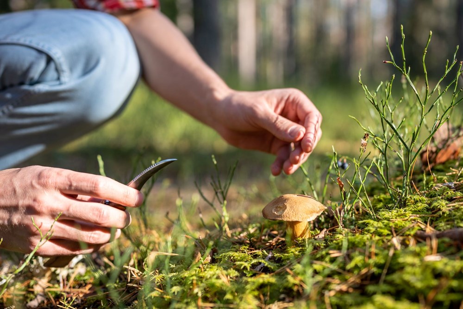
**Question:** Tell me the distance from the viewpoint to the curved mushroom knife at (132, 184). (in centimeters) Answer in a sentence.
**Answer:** The distance from the camera to the curved mushroom knife at (132, 184) is 60.1 centimeters.

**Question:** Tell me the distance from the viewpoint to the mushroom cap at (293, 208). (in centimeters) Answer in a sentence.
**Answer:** The distance from the camera to the mushroom cap at (293, 208) is 56.2 centimeters.

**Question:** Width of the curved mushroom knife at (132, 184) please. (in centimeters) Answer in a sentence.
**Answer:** The estimated width of the curved mushroom knife at (132, 184) is 2.1 centimeters.

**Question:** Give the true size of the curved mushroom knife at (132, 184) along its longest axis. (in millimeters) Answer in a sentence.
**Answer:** The longest measurement of the curved mushroom knife at (132, 184) is around 186 millimeters.

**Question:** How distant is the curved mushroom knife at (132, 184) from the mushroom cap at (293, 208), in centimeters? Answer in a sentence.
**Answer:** Measured in 3D, the distance from the mushroom cap at (293, 208) to the curved mushroom knife at (132, 184) is 17.9 centimeters.

